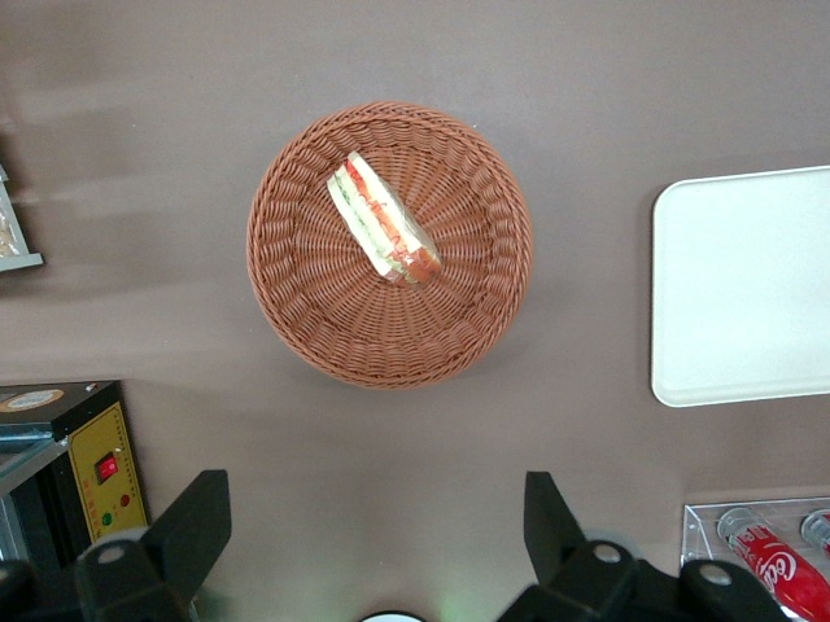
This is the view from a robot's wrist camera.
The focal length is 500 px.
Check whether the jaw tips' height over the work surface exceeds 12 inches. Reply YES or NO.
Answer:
YES
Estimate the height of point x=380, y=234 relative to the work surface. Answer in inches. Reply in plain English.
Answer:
Relative to the work surface, the height of point x=380, y=234 is 4 inches.
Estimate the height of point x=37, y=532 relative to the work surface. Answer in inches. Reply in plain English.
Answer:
Point x=37, y=532 is 5 inches above the work surface.
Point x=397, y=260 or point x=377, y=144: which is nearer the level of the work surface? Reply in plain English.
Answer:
The one that's lower is point x=377, y=144.
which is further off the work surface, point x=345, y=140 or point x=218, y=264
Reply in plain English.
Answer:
The one that's higher is point x=345, y=140.
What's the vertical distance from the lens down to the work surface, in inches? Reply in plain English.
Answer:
The lens's height over the work surface is 22 inches.
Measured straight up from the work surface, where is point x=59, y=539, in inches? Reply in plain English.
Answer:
Point x=59, y=539 is 5 inches above the work surface.
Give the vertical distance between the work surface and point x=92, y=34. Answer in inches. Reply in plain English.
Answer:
Measured up from the work surface, point x=92, y=34 is at 0 inches.
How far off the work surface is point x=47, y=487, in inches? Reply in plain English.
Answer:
Relative to the work surface, the height of point x=47, y=487 is 5 inches.
